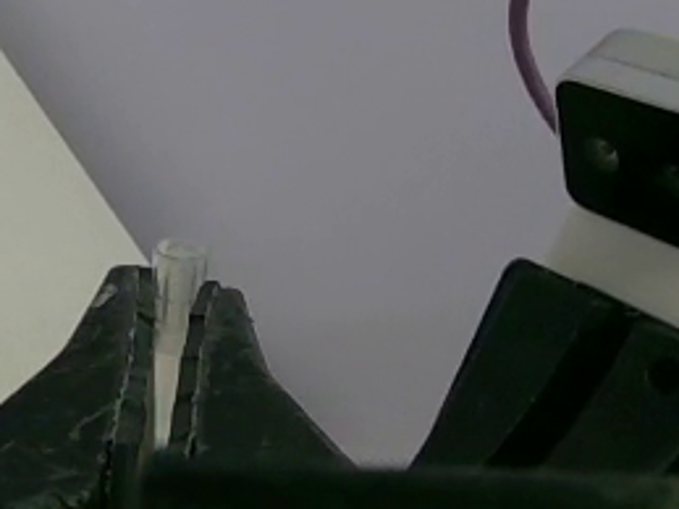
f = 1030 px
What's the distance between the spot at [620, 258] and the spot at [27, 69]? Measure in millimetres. 689
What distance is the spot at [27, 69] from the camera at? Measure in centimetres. 83.3
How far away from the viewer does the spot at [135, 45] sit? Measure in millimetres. 808
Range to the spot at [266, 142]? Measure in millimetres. 797
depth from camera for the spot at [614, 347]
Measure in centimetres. 23.6
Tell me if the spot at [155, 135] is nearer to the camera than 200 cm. Yes
